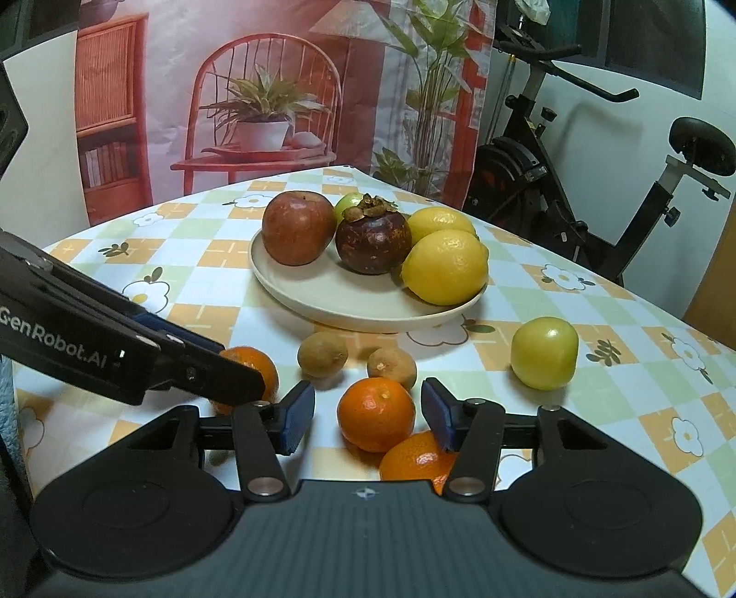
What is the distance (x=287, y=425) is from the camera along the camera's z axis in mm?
103

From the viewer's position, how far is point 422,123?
935 millimetres

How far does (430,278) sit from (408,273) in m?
0.02

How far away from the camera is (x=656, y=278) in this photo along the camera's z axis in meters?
0.83

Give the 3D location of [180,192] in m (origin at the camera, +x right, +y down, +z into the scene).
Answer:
(-0.488, -0.291, 0.778)

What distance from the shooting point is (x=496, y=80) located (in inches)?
47.31

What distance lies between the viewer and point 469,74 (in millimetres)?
877

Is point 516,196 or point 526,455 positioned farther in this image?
point 516,196

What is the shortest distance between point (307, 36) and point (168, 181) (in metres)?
0.52

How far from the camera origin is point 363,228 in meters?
0.24

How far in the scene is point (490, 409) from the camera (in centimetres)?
9.4

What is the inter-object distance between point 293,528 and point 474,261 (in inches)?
8.22

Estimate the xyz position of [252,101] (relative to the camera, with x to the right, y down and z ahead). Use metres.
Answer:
(-0.283, -0.505, 0.724)

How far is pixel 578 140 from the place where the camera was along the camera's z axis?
1013 millimetres

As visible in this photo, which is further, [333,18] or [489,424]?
[333,18]

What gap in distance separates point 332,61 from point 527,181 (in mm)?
690

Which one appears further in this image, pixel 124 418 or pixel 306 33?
pixel 306 33
